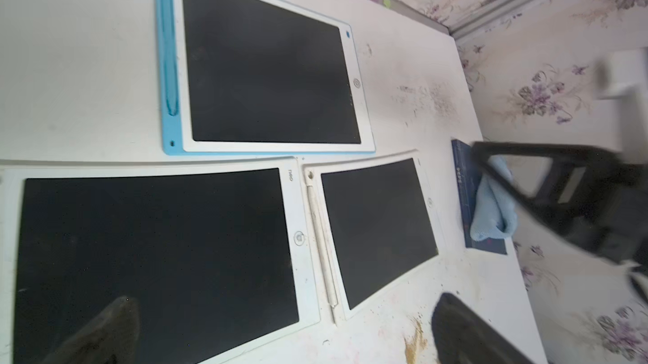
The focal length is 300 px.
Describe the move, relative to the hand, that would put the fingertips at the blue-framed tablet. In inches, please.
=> 0.9 inches left, 0.3 inches up and 11.2 inches forward
